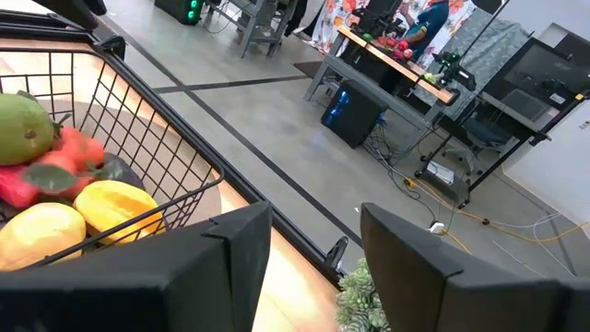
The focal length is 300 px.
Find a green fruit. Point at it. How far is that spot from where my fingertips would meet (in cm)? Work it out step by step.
Where the fingertips would meet: pixel (324, 216), depth ≈ 10.9 cm
Green fruit: pixel (22, 129), depth ≈ 31.9 cm
Forward = object depth - fingertip depth = 31.9 - 10.9 = 21.0 cm
Right of the fingertips ≈ -30.4 cm
Down from the fingertips ≈ -5.7 cm
Total distance = sqrt(forward^2 + right^2 + down^2) = sqrt(21.0^2 + (-30.4)^2 + (-5.7)^2) = 37.4 cm
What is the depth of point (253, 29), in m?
2.889
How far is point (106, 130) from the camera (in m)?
0.468
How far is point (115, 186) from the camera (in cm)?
33.4
